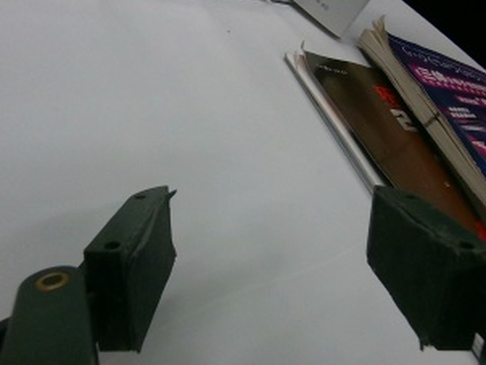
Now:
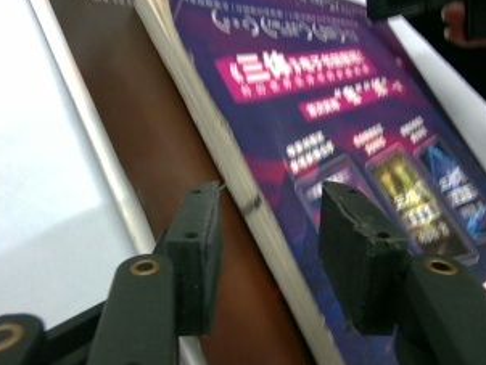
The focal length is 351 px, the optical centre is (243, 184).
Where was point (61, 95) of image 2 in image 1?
[316, 111]
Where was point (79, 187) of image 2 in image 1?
[340, 163]
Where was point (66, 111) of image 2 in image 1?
[322, 120]
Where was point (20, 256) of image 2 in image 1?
[322, 193]
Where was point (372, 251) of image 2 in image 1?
on the gripper
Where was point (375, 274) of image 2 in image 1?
on the gripper
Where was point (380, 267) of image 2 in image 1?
on the gripper
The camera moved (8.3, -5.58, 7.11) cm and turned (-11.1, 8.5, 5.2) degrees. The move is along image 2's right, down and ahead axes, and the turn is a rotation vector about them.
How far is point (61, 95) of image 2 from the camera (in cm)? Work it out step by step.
Same point in image 1: (316, 111)
Lens distortion: small
With the camera's turn undone = (316, 111) rotated by (11.1, -8.5, -5.2) degrees = (255, 34)
Disparity in x = 255 - 61 = 194 px
Pixels from centre = 255 - 243 = 12 px
Depth = (focal length * move right - pixels from centre * move ahead) / disparity = (351 * 8.3 - 12 * 7.11) / 194 = (2913.3 - 85.32) / 194 = 2827.98 / 194 = 14.6 cm
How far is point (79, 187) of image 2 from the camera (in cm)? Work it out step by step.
Same point in image 1: (340, 163)
Lens distortion: small
With the camera's turn undone = (340, 163) rotated by (11.1, -8.5, -5.2) degrees = (283, 88)
Disparity in x = 283 - 79 = 204 px
Pixels from centre = 283 - 243 = 40 px
Depth = (focal length * move right - pixels from centre * move ahead) / disparity = (351 * 8.3 - 40 * 7.11) / 204 = (2913.3 - 284.4) / 204 = 2628.9 / 204 = 12.9 cm
